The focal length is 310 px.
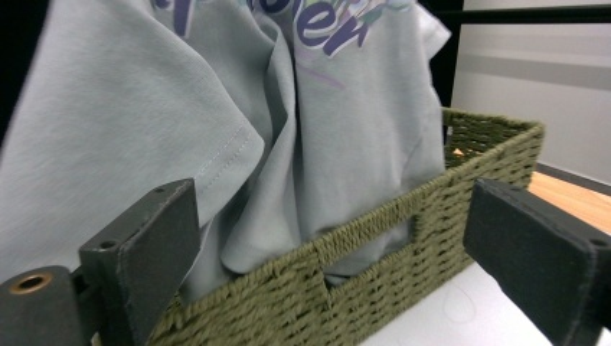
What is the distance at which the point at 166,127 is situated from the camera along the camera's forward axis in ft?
0.472

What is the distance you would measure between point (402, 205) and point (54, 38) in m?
0.196

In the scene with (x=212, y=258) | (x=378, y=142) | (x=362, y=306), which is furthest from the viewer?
(x=362, y=306)

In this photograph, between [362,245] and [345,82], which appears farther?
[362,245]

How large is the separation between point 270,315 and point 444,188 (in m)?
0.145

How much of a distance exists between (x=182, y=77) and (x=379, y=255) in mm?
165

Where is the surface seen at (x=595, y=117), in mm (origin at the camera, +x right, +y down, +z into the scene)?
(1041, -201, 1109)

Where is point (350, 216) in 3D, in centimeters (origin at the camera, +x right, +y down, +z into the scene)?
(2.9, 2.7, 19.8)

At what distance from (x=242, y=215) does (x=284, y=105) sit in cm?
6.6

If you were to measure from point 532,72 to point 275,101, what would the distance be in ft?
4.688

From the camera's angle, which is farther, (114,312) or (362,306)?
(362,306)

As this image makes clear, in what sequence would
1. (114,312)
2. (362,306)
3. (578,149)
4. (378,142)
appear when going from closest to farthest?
(114,312), (378,142), (362,306), (578,149)

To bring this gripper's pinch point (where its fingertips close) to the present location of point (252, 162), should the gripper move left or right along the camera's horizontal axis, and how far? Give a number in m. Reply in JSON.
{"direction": "left", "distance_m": 0.035}

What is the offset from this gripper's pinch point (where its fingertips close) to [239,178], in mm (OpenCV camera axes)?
(-41, -6, 45)

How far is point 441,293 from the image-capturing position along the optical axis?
0.270 meters

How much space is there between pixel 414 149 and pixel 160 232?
0.173 m

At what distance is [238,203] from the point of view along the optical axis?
17.8cm

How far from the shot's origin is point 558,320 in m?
0.066

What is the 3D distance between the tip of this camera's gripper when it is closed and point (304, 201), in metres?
0.078

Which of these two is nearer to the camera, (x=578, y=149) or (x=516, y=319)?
(x=516, y=319)

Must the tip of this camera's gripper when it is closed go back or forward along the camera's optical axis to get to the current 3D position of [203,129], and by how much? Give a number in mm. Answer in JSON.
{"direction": "forward", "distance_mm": 38}

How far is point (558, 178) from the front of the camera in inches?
50.19

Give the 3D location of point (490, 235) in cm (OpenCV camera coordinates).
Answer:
(5.2, 1.7, 8.7)

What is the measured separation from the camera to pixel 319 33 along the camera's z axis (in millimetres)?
169

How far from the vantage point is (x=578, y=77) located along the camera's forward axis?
110.9 cm

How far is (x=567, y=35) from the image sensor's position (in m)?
1.100

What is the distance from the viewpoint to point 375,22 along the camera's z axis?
179mm
